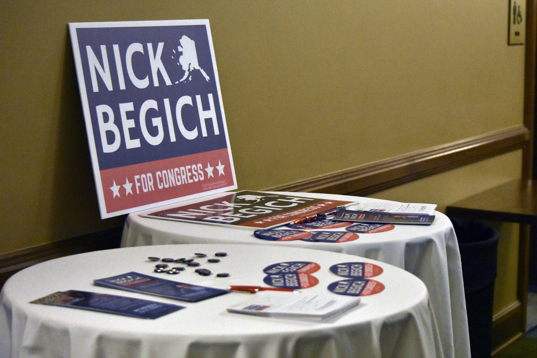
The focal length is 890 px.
**Question:** Tell me the distance from the viewpoint to the red pen seen at <258, 289>. Answer in m.
**Answer:** 1.42 m.

**Question:** What's the distance between the folded pamphlet seen at <108, 304> and the red pen seen at <258, 289> (m)?
**Answer:** 0.24 m.

**Question:** Need depth of the folded pamphlet seen at <108, 304> from the camera. Answer in m.
**Answer:** 1.36 m.

**Question:** Check the length of the folded pamphlet seen at <108, 304>. Answer in m.
**Answer:** 0.23 m.

